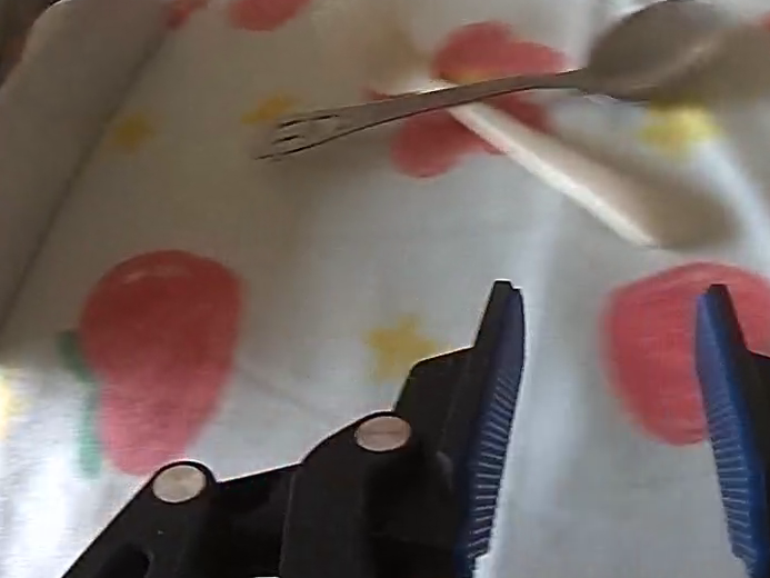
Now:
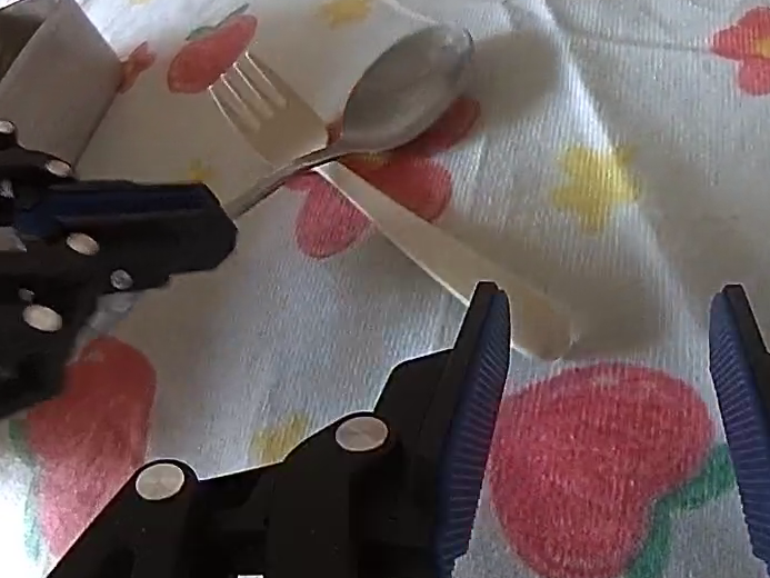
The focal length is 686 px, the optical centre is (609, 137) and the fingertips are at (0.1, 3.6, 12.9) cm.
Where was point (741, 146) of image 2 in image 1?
out of view
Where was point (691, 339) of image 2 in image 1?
out of view
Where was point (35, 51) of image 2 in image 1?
out of view
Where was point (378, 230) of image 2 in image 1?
[485, 149]
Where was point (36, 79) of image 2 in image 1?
[98, 9]
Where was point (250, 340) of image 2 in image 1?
[350, 250]
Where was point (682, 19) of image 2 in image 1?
[737, 1]
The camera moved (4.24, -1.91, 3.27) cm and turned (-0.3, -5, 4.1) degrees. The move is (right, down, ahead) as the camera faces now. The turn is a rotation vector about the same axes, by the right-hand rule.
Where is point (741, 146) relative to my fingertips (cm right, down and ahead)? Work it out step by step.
Match in image 1: out of view, so can't triangulate
Estimated depth ≈ 17.3 cm
Right of the camera = (x − centre x) × depth / focal length = (741 − 609) × 17.3 / 686 = 3.3 cm
Down from the camera = (y − centre y) × depth / focal length = (146 − 137) × 17.3 / 686 = 0.2 cm
From the fingertips = (right, down, depth) − fingertips = (3.3, 0.2, 17.3) − (0.1, 3.6, 12.9) = (3.2, -3.4, 4.4) cm
Would the fingertips close on that exact spot? no
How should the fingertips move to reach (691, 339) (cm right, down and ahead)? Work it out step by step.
Match in image 1: out of view, so can't triangulate
Estimated depth ≈ 14.3 cm
Right of the camera ≈ 1.8 cm
Down from the camera ≈ 4.4 cm
From the fingertips = (right, down, depth) − fingertips = (1.8, 4.4, 14.3) − (0.1, 3.6, 12.9) = (1.7, 0.8, 1.4) cm
Would the fingertips close on that exact spot? maybe
